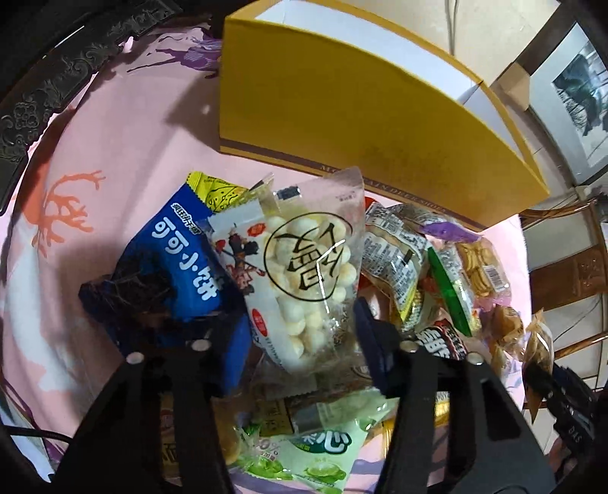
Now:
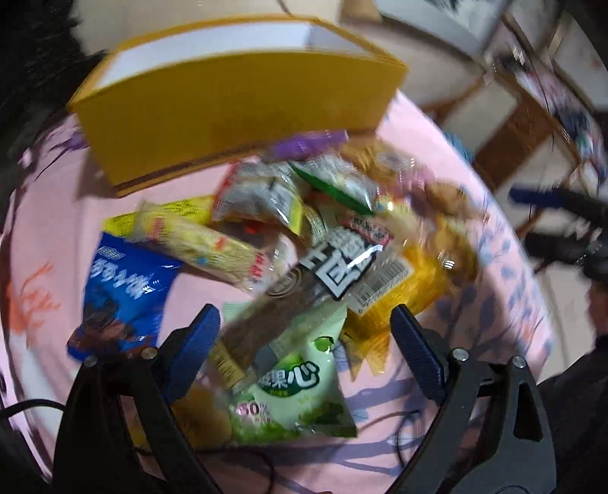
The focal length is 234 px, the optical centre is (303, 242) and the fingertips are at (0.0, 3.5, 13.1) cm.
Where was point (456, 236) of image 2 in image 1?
[497, 364]
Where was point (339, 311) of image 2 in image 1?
[391, 403]
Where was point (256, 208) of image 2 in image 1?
[379, 272]
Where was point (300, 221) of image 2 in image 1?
[408, 307]
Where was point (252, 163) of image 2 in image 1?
[392, 217]
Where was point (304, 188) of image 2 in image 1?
[423, 270]
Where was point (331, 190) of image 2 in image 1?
[449, 291]
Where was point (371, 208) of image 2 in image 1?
[471, 327]
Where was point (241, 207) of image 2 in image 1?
[367, 264]
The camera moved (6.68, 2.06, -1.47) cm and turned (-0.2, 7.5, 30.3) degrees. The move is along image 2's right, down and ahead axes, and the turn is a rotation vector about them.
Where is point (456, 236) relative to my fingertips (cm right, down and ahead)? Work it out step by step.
Match in image 1: (497, 364)
Lens distortion: too large to triangulate
Depth ~ 20.6 cm
Right of the camera ~ 16.0 cm
Down from the camera ~ -0.6 cm
From the fingertips = (right, down, depth) - fingertips = (16.0, -0.6, 20.6) - (0.0, 3.5, 13.1) = (16.0, -4.1, 7.5) cm
Between the fingers? no
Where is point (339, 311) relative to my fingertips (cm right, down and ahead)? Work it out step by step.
Match in image 1: (391, 403)
Lens distortion: too large to triangulate
Depth ~ 14.6 cm
Right of the camera ~ 2.4 cm
Down from the camera ~ 4.5 cm
From the fingertips = (right, down, depth) - fingertips = (2.4, 4.5, 14.6) - (0.0, 3.5, 13.1) = (2.4, 1.0, 1.5) cm
Between the fingers? maybe
